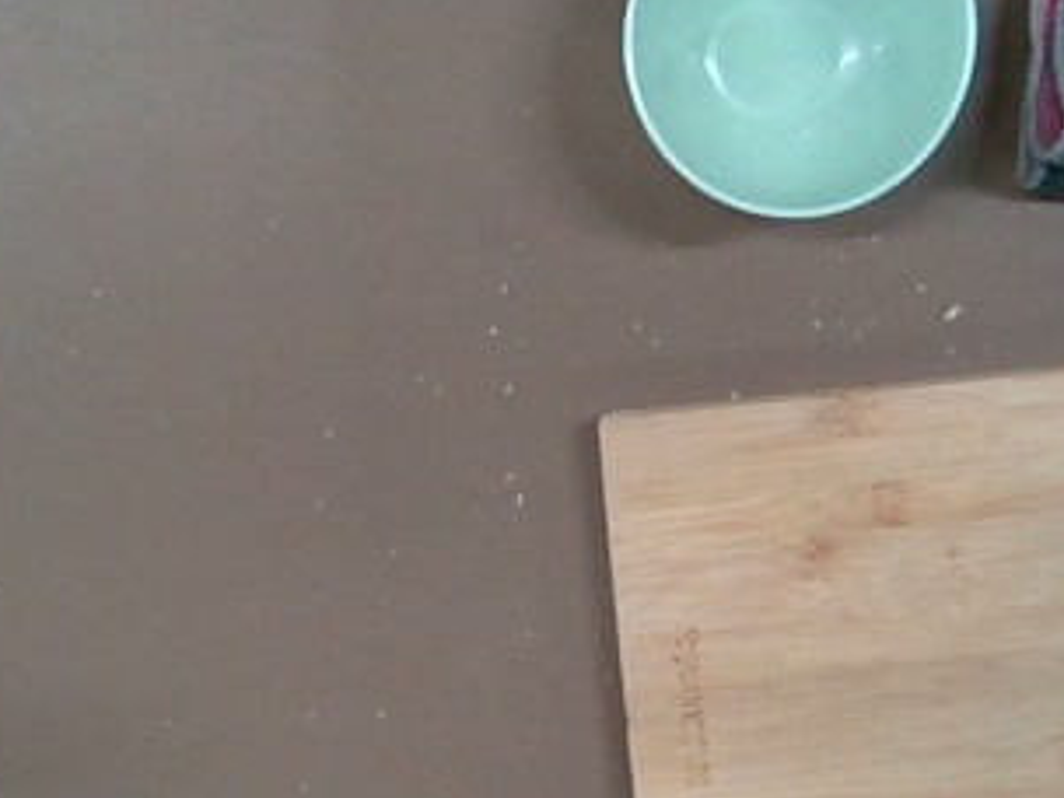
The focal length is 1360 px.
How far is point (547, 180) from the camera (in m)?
0.526
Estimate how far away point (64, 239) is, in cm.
53.6
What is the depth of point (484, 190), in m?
0.528
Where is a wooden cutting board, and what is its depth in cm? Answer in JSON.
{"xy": [908, 607], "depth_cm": 53.7}
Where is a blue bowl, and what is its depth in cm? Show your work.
Pixel: (799, 19)
Opposite edges: (624, 35), (974, 35)
Apparent size = 974 − 624 = 350 px
Physical size ≈ 11.9 cm
Depth = focal length × physical size ÷ apparent size = 1360 × 11.9 ÷ 350 = 46.2 cm
